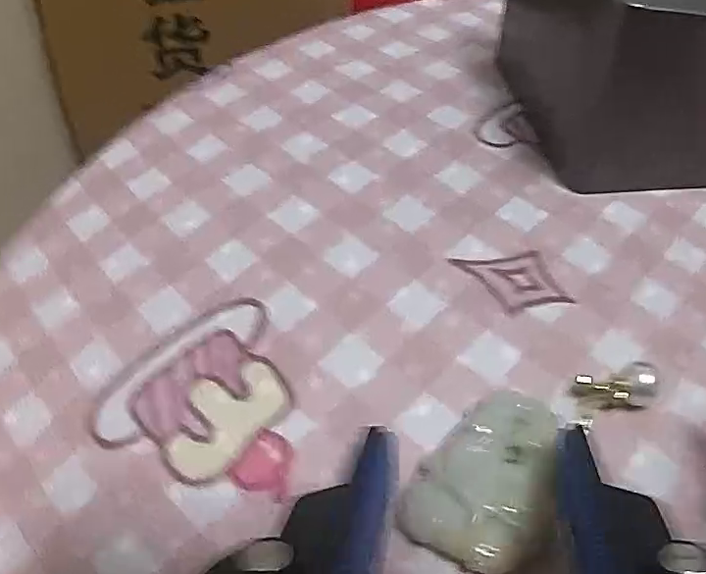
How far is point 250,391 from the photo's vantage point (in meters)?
0.145

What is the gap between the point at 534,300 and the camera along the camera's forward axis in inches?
6.27

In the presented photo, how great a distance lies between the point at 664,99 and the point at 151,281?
0.160 m

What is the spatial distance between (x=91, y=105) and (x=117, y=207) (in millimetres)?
834

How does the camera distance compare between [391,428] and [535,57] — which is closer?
[391,428]

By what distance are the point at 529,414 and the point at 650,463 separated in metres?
0.032

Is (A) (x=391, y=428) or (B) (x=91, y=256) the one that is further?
(B) (x=91, y=256)

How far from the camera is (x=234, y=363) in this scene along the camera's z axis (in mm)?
150

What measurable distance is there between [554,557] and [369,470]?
0.154ft

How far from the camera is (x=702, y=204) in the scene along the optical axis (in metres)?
0.185

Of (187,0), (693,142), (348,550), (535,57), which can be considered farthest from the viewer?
(187,0)

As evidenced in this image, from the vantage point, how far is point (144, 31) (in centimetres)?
79.5

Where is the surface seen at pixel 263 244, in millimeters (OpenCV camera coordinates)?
(-26, -12, 176)

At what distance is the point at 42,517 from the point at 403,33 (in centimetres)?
23.5

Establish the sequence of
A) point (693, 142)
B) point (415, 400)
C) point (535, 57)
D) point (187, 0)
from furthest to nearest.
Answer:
1. point (187, 0)
2. point (535, 57)
3. point (693, 142)
4. point (415, 400)

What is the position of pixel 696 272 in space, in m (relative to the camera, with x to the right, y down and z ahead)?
(0.104, -0.005, 0.165)

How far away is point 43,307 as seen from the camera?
0.164 metres

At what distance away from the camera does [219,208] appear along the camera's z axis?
187 millimetres

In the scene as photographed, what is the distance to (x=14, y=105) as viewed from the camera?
764 millimetres

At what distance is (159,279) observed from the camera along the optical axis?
16.8 cm

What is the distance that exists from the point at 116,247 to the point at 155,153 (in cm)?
4.5

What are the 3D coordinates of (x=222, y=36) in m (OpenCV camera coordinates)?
(-0.199, -0.351, 0.804)
